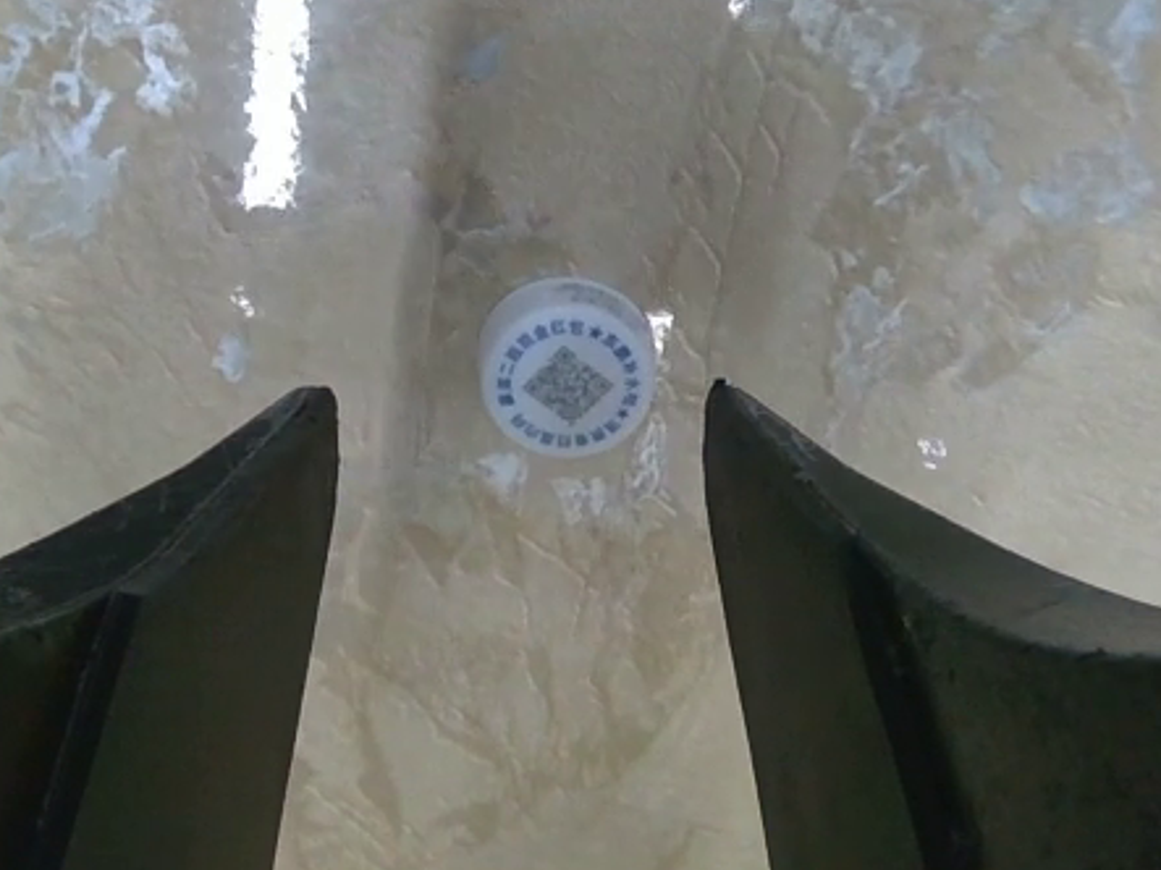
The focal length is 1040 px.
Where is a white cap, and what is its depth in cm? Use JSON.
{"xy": [567, 362], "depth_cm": 18.3}
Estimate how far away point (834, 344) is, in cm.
18.3
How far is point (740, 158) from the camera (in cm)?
17.2
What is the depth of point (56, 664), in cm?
6.2
